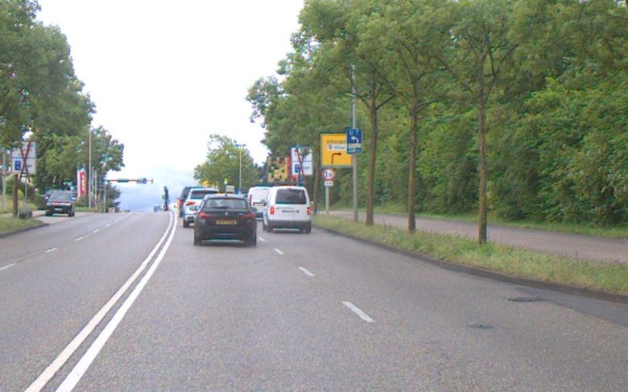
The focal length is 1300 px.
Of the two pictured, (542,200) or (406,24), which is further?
(542,200)

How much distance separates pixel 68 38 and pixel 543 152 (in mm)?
18368

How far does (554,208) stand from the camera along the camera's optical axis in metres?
49.6

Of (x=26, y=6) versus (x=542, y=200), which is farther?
(x=542, y=200)

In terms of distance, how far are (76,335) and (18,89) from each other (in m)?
42.3

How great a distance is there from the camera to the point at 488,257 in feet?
90.7

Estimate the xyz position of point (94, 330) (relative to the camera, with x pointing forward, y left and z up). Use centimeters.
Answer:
(1446, 246, -144)

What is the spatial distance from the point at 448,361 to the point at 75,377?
359 cm

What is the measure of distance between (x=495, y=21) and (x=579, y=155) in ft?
56.4

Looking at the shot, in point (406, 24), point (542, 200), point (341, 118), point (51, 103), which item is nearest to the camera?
point (406, 24)

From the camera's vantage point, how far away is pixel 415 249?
34.4 meters

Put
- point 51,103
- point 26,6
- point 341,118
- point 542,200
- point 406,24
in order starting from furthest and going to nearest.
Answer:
1. point 341,118
2. point 51,103
3. point 542,200
4. point 26,6
5. point 406,24

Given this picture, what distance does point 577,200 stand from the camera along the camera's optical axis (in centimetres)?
4642

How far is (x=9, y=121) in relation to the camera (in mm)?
59716

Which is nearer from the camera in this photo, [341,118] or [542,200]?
[542,200]

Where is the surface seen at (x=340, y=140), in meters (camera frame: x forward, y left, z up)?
(62.85, -1.24, 2.55)

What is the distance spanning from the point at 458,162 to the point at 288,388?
58585 millimetres

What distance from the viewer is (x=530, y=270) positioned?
2396 centimetres

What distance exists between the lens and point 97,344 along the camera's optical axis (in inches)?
511

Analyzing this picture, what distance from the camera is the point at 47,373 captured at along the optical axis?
35.7 feet

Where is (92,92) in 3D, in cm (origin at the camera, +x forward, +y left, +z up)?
(6586, 1127, 504)

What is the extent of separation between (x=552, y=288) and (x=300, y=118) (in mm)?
46651

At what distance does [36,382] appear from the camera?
10370 millimetres
